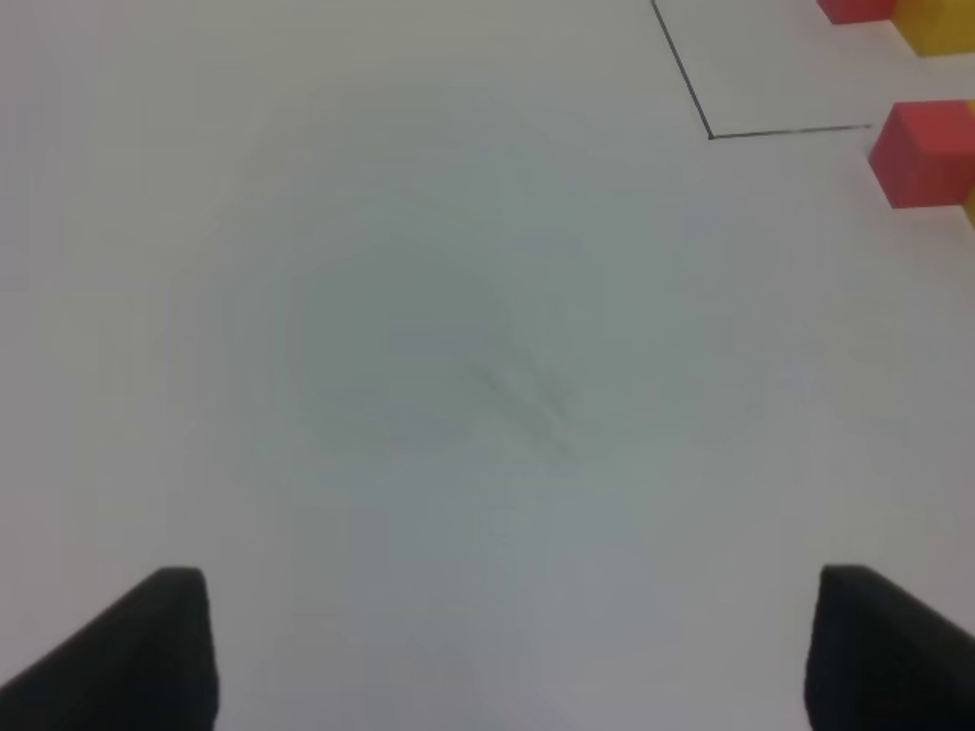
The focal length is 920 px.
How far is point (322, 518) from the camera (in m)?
0.377
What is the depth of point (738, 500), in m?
0.399
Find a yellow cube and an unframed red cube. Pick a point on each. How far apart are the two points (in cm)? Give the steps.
Yellow cube: at (936, 26), depth ≈ 58.6 cm
Unframed red cube: at (922, 159), depth ≈ 49.6 cm
Offset across the image ≈ 11.5 cm
Depth offset = 58.6 - 49.6 = 9.0 cm
Distance = sqrt(offset across the image^2 + depth offset^2) = sqrt(11.5^2 + 9.0^2) = 14.6 cm
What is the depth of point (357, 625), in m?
0.352
